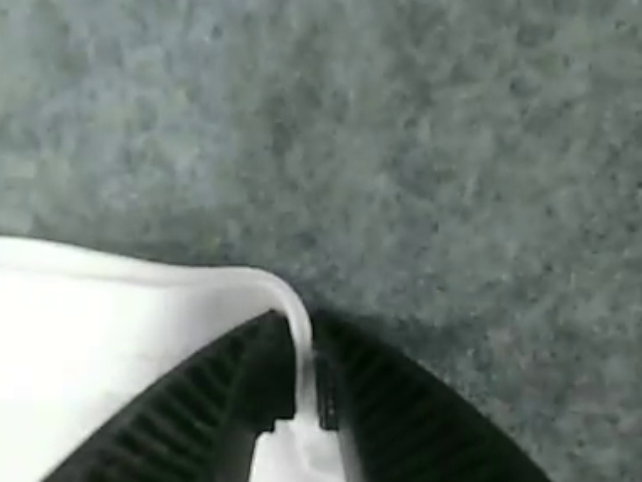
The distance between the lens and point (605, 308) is 113 mm.
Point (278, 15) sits 104 mm from the camera.
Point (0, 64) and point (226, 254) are 41 mm apart.
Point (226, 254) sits 114 mm from the camera.
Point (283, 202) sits 111 mm from the camera.
